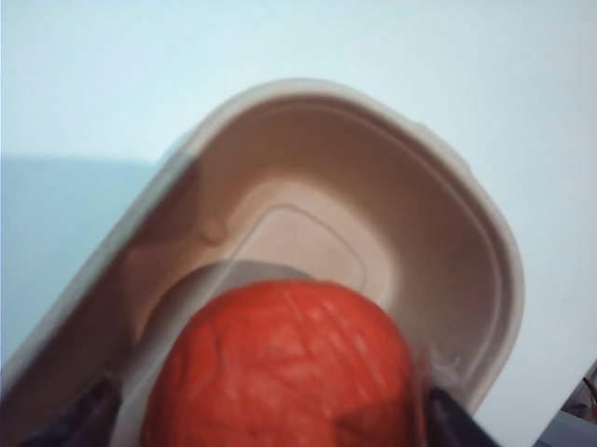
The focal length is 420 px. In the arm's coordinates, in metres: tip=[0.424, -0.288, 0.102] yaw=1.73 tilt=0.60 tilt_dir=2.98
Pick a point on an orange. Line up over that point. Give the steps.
Orange: pixel (280, 372)
Spot straight below the gripper: (264, 393)
Error right in the picture: about 0.002 m
Error up in the picture: about 0.007 m
Picture right, in the arm's axes = (cos(yaw), sin(yaw)) = (cos(1.73), sin(1.73)) = (-0.159, 0.987)
Picture up, in the arm's axes = (-sin(yaw), cos(yaw)) = (-0.987, -0.159)
Move = error right * picture right + error up * picture up = 0.002 * (-0.159, 0.987) + 0.007 * (-0.987, -0.159) = (-0.007, 0.001) m
Goal = tip + move = (0.424, -0.288) + (-0.007, 0.001) = (0.417, -0.287) m
Distance to move = sqrt((-0.007)^2 + 0.001^2) = 0.007 m
Lined up to begin with (within 0.02 m)? 0.007 < 0.02, so yes
